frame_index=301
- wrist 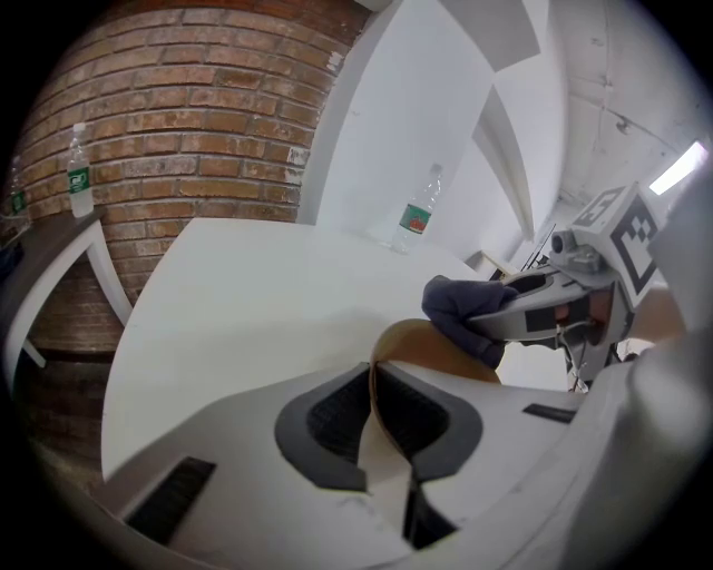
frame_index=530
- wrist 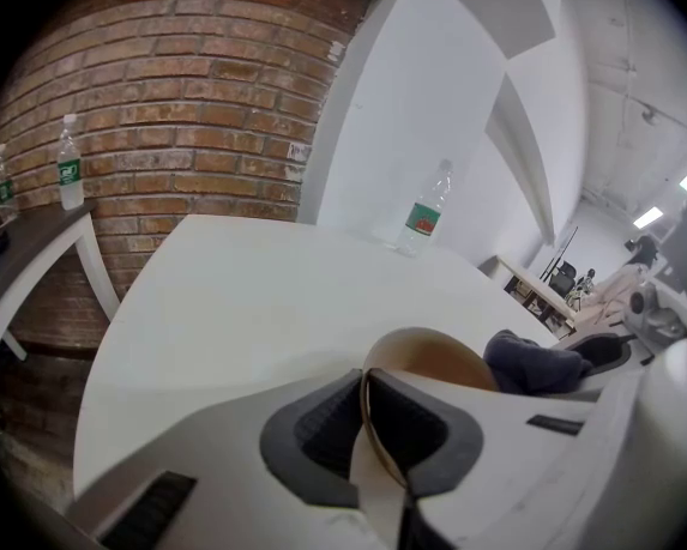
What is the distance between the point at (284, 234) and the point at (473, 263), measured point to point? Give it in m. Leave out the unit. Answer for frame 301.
1.726
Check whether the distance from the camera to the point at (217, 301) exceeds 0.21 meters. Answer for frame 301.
No.
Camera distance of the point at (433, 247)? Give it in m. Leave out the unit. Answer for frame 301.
0.574
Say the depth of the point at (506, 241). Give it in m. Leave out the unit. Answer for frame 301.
1.656
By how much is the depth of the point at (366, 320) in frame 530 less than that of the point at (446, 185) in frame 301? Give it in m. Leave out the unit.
0.281
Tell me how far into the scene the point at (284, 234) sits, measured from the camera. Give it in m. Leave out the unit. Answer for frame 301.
0.284
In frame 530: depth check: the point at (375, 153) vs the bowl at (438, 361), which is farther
point at (375, 153)
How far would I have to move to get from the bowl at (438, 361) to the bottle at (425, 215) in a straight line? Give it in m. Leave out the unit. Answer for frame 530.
0.304
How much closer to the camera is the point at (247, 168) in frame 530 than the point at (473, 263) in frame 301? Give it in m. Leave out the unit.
1.085
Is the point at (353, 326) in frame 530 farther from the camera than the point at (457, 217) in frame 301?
No.
